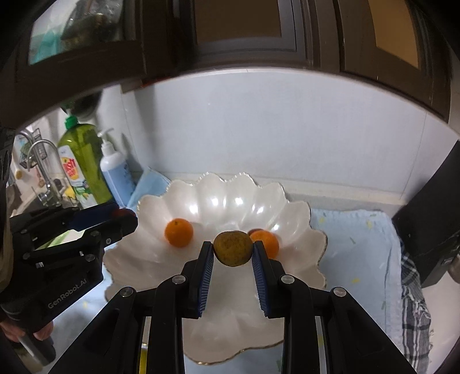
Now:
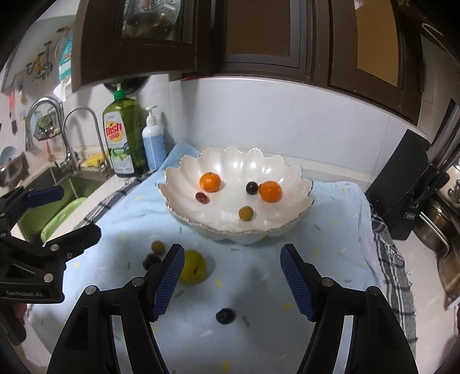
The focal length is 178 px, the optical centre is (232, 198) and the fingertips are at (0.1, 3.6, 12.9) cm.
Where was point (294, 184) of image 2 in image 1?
[298, 235]
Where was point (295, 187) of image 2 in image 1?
[300, 240]
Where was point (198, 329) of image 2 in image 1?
out of view
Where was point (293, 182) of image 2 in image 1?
[296, 231]
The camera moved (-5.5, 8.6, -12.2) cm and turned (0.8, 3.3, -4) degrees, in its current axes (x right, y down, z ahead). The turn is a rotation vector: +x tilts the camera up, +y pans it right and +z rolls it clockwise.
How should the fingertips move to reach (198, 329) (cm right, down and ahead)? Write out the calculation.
In image 1: out of view, so can't triangulate
Estimated depth ≈ 16.6 cm
Right of the camera ≈ -4.1 cm
Down from the camera ≈ 15.6 cm
From the fingertips = (right, down, depth) - fingertips = (-4.1, 15.6, 16.6) - (0.1, 3.6, 12.9) = (-4.2, 12.0, 3.7) cm
Between the fingers? no
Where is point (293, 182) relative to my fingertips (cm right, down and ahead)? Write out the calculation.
In image 1: (296, 231)
Lens distortion: small
Without the rotation = (296, 231) rotated by (-0.8, -3.3, 4) degrees = (282, 237)
Parallax in y = 237 - 182 = 55 px
Pixels from centre = 237 - 198 = 39 px
Depth = (focal length · move down - pixels from centre · move ahead) / parallax = (178 · 8.6 - 39 · (-12.2)) / 55 = (1530.8 - (-475.8)) / 55 = 2006.6 / 55 = 36.5 cm
Right of the camera ≈ 12.9 cm
Down from the camera ≈ -3.3 cm
From the fingertips = (right, down, depth) - fingertips = (12.9, -3.3, 36.5) - (0.1, 3.6, 12.9) = (12.8, -6.9, 23.6) cm
Between the fingers? no
